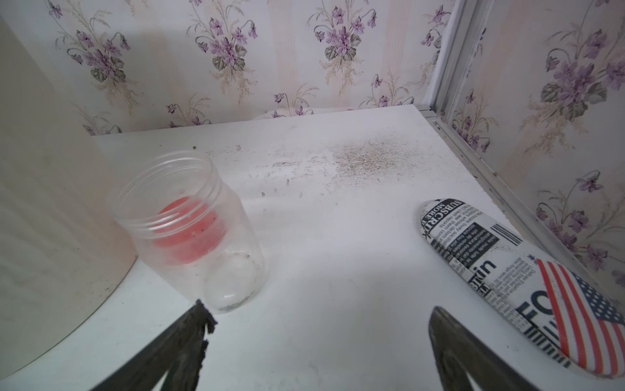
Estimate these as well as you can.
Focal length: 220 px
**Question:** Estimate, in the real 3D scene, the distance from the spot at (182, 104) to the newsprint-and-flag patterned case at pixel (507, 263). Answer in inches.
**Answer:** Looks like 23.6 inches.

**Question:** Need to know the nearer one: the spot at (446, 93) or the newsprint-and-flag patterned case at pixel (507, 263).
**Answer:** The nearer one is the newsprint-and-flag patterned case at pixel (507, 263).

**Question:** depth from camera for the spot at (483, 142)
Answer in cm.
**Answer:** 39.4 centimeters.

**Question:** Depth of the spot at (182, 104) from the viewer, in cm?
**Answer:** 48.8 centimeters from the camera.

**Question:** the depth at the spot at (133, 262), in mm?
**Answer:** Roughly 246 millimeters from the viewpoint.

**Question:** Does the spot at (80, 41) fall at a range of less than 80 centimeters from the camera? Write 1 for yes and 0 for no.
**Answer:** 1

